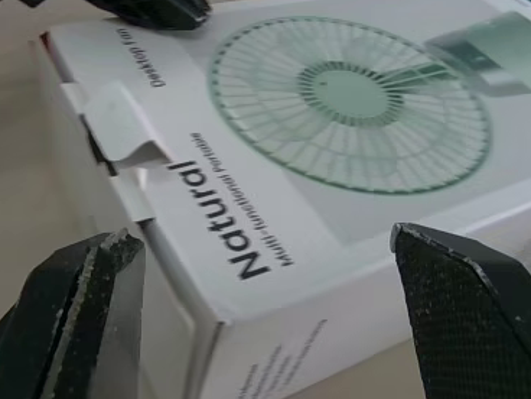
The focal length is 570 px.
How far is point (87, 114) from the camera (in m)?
0.183
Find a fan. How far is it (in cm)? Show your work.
Location: (348, 104)
Opposite edges: (211, 70), (489, 140)
Size in the image = √((489 − 211)² + (140 − 70)²) = 287 px
Real size ≈ 10.6 cm
Distance from the camera = focal length × real size / size in the image = 570 × 10.6 / 287 = 21.1 cm
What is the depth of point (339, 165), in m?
0.189
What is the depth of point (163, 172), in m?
0.177
